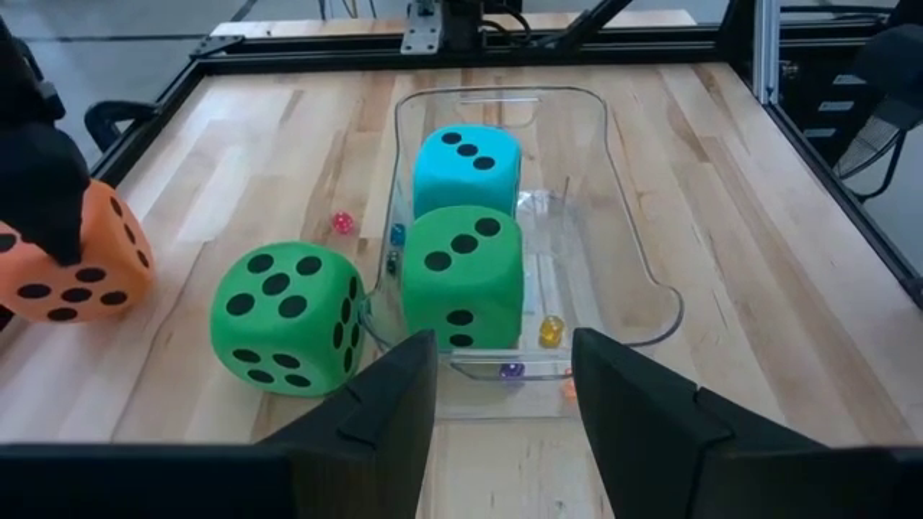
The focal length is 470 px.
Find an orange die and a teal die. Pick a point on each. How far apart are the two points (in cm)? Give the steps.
Orange die: pixel (78, 293), depth ≈ 33.1 cm
Teal die: pixel (466, 170), depth ≈ 35.4 cm
Gap across the image ≈ 29.3 cm
Depth gap = 35.4 − 33.1 = 2.3 cm
Total distance = √(gap across the image² + depth gap²) = √(29.3² + 2.3²) = 29.4 cm
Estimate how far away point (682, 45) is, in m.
0.629
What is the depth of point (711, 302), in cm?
36.8
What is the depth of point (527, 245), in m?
0.414
